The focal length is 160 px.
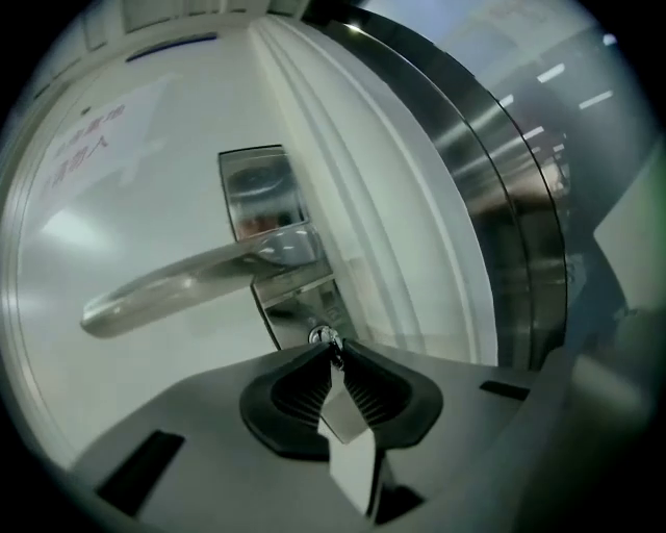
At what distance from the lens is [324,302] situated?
0.407ft

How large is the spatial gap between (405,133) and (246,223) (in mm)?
279

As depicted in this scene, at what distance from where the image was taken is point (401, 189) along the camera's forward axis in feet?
0.444

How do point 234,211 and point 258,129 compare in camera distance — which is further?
point 258,129

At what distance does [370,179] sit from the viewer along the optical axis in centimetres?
13.2

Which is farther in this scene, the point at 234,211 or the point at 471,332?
the point at 471,332

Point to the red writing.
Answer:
(88,141)

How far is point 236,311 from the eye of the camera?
4.12 inches

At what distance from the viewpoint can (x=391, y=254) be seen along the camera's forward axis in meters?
0.130

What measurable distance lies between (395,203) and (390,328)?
0.365ft

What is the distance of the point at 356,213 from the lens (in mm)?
126

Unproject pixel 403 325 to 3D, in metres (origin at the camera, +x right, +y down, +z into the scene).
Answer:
(0.059, 0.054, 0.126)

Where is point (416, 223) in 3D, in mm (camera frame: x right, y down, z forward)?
(76, -38, 135)

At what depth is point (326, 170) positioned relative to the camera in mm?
126

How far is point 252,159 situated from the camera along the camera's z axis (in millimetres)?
125

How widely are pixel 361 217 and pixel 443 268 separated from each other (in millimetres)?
96

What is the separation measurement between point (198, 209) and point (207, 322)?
91 mm
